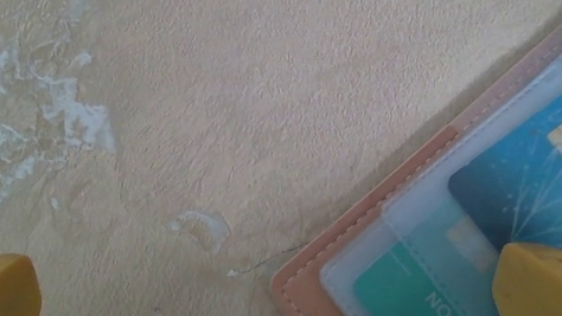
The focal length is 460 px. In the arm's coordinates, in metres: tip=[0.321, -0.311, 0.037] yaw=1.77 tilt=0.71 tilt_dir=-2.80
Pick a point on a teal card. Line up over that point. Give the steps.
Teal card: pixel (416, 292)
Going straight down, the gripper lands at: (270, 260)
Error right in the picture ≈ 0.033 m
Error up in the picture ≈ -0.006 m
Picture right, in the arm's axes = (cos(yaw), sin(yaw)) = (cos(1.77), sin(1.77)) = (-0.198, 0.980)
Picture up, in the arm's axes = (-sin(yaw), cos(yaw)) = (-0.980, -0.198)
Move = error right * picture right + error up * picture up = 0.033 * (-0.198, 0.980) + (-0.006) * (-0.980, -0.198) = (-0.001, 0.034) m
New position = tip + move = (0.321, -0.311) + (-0.001, 0.034) = (0.320, -0.277) m
Length of the move = sqrt((-0.001)^2 + 0.034^2) = 0.034 m
Lined up to begin with (within 0.02 m)? 0.034 >= 0.02, so no
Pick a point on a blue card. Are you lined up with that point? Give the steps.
Blue card: pixel (559, 174)
Going straight down, the gripper lands at: (270, 260)
Error right in the picture ≈ 0.063 m
Error up in the picture ≈ 0.019 m
Picture right, in the arm's axes = (cos(yaw), sin(yaw)) = (cos(1.77), sin(1.77)) = (-0.198, 0.980)
Picture up, in the arm's axes = (-sin(yaw), cos(yaw)) = (-0.980, -0.198)
Move = error right * picture right + error up * picture up = 0.063 * (-0.198, 0.980) + 0.019 * (-0.980, -0.198) = (-0.031, 0.058) m
New position = tip + move = (0.321, -0.311) + (-0.031, 0.058) = (0.290, -0.253) m
Length of the move = sqrt((-0.031)^2 + 0.058^2) = 0.066 m
Lined up (within 0.02 m)? 0.066 >= 0.02, so no
